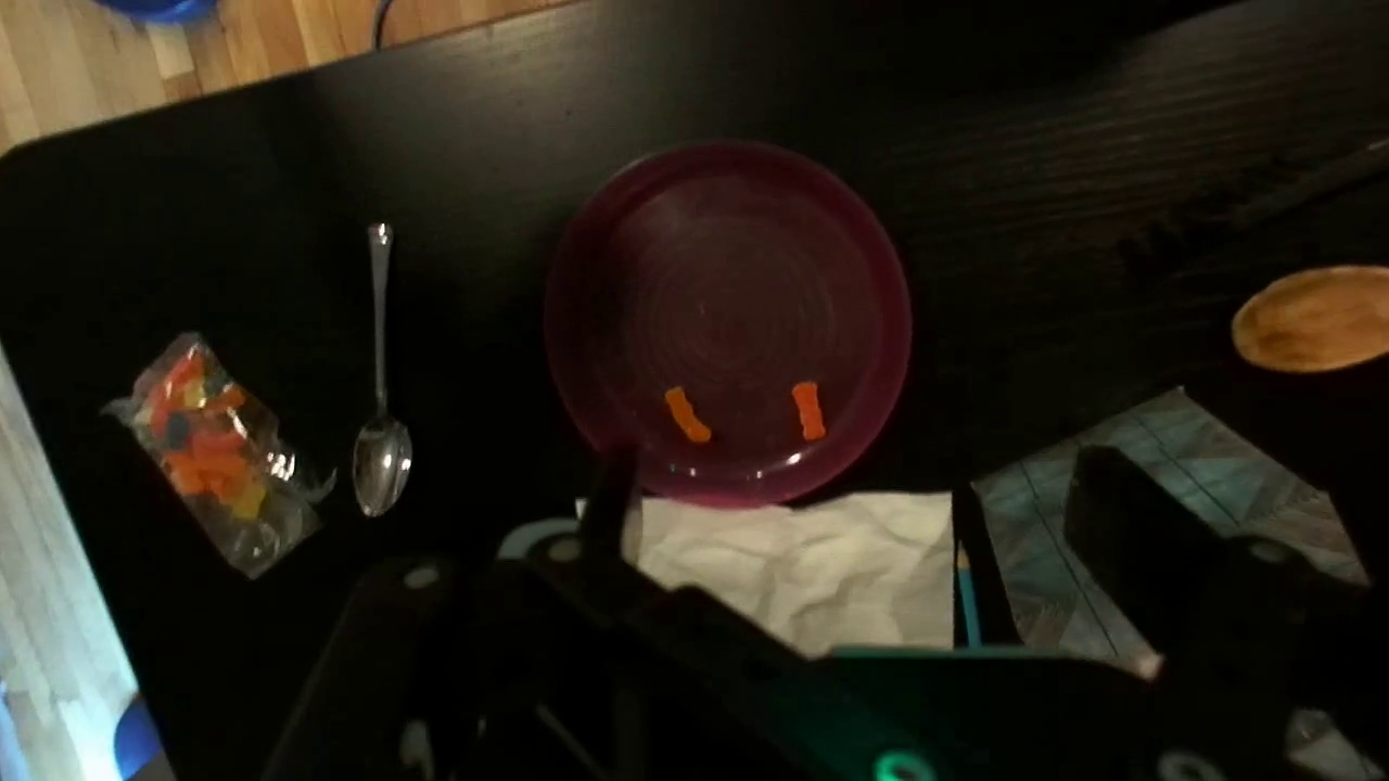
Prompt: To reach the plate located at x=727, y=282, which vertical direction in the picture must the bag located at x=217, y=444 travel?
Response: Up

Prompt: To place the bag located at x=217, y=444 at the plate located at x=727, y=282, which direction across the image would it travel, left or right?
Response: Right

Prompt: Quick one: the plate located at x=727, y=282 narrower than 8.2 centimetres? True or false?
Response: False

